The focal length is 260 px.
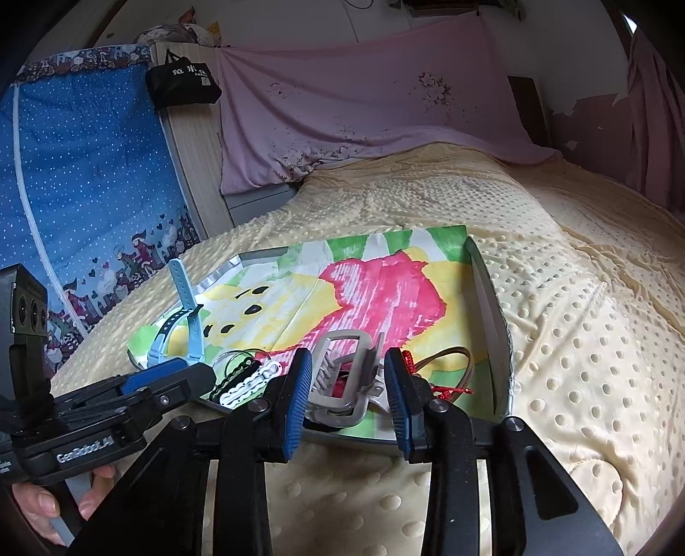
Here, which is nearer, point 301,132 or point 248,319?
point 248,319

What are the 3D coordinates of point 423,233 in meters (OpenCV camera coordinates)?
(0.094, -0.065, 0.299)

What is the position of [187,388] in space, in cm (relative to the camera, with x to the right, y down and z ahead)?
(-8.4, 5.4, 11.5)

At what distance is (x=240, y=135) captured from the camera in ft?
4.020

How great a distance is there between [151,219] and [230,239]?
0.620 meters

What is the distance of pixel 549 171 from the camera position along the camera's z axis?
75.8cm

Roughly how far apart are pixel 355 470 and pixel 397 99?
5.062 feet

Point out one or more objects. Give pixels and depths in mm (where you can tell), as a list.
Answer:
- blue fabric wardrobe [86, 171]
- dotted cream blanket [578, 342]
- tray [488, 300]: 189 mm
- red cord [450, 391]

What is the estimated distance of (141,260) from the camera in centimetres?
78.8

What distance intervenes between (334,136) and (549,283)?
4.008 feet

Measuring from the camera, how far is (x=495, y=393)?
12.4 centimetres

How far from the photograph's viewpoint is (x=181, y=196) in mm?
998

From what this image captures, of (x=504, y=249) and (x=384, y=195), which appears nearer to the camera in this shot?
(x=504, y=249)

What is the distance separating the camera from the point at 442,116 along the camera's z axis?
3.644ft

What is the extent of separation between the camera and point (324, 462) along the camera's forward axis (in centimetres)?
13.2

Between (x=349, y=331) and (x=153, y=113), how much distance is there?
1.376 meters

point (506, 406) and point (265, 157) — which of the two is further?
point (265, 157)

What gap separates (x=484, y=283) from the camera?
20.7cm
